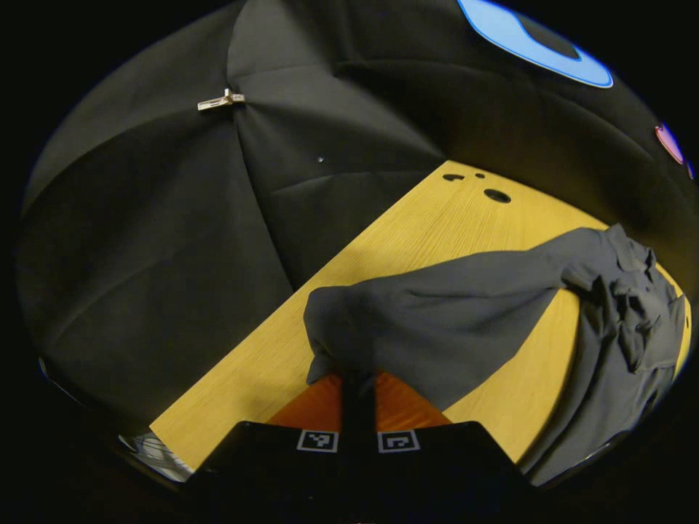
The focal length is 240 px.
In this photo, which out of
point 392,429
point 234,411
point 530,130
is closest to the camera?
point 392,429

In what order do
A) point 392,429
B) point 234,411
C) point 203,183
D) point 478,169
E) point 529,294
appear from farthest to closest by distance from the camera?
1. point 478,169
2. point 203,183
3. point 529,294
4. point 234,411
5. point 392,429

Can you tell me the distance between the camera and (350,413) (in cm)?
8.5

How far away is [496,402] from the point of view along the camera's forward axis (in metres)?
0.120

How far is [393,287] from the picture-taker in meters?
0.199

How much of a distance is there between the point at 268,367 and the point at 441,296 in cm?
16.2

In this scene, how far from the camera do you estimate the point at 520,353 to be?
14.8 centimetres

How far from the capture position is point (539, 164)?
31.0 centimetres

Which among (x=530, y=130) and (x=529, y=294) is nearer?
(x=529, y=294)

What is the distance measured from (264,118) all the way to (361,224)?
1.237 ft

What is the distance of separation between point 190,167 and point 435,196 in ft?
1.525

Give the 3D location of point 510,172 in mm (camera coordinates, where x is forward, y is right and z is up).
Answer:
(387, 350, 229)

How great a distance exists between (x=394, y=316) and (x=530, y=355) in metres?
0.136

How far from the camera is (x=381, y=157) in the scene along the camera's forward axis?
0.470 meters

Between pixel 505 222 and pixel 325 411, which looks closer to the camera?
pixel 325 411

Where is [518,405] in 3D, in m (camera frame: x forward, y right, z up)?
(0.112, 0.132, -0.128)

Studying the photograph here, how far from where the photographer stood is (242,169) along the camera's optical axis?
42.0 cm

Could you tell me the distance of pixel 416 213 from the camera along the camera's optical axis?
1.021 ft

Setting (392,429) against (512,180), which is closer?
(392,429)

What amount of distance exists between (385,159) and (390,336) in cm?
44.9

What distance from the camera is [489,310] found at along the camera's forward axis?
18.2 cm

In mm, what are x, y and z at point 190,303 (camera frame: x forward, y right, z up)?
(450, -377, -108)

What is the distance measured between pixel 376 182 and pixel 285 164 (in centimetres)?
21.4
